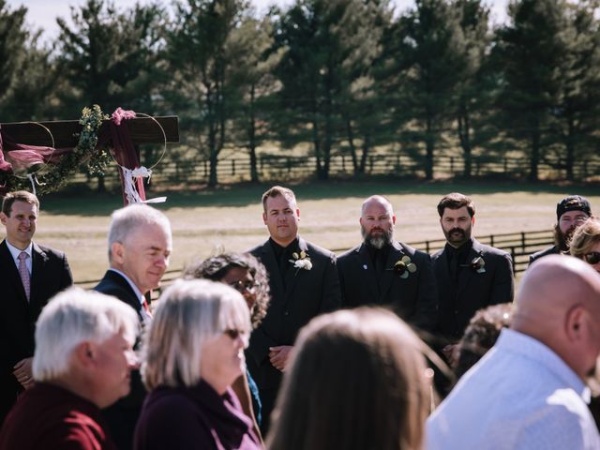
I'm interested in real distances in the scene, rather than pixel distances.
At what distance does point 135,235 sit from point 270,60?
4230 centimetres

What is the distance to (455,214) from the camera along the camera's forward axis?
7.11m

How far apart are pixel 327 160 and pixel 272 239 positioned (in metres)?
41.3

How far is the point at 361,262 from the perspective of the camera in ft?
23.8

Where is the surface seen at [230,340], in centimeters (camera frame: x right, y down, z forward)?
(-26, 43, 277)

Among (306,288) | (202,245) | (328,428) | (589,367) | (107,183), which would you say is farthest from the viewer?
(107,183)

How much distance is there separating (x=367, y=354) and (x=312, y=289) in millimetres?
4891

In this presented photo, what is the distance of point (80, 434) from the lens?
259 centimetres

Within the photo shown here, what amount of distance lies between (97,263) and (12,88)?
2184 centimetres

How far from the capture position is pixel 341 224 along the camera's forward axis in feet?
103

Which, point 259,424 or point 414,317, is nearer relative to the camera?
point 259,424

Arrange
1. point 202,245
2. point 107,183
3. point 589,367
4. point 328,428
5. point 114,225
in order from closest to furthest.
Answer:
point 328,428 → point 589,367 → point 114,225 → point 202,245 → point 107,183

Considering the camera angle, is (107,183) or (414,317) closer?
(414,317)

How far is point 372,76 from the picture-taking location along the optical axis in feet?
160

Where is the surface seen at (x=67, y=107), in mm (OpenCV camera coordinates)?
(-13011, -6598, 41406)

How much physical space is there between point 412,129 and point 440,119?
202cm

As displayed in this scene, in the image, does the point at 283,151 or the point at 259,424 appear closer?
the point at 259,424

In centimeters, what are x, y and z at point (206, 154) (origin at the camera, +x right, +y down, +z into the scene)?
(-582, -442, 4606)

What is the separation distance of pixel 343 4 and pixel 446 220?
42.4 metres

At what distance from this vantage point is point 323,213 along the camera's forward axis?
3478cm

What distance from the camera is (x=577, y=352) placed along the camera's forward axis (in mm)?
2443

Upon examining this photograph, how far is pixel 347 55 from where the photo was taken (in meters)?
47.2

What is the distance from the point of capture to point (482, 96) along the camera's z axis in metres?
48.0
